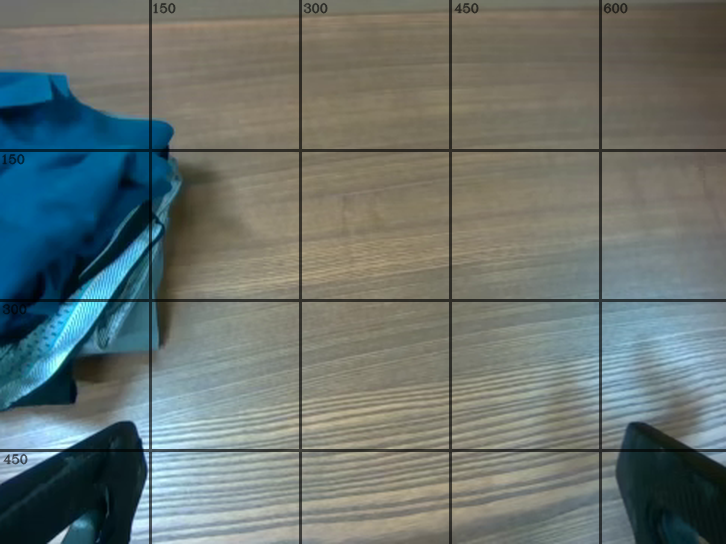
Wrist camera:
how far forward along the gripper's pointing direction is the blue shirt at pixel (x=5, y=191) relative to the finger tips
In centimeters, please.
28.3 cm.
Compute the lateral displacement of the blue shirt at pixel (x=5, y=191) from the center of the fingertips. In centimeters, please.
28.5 cm left.
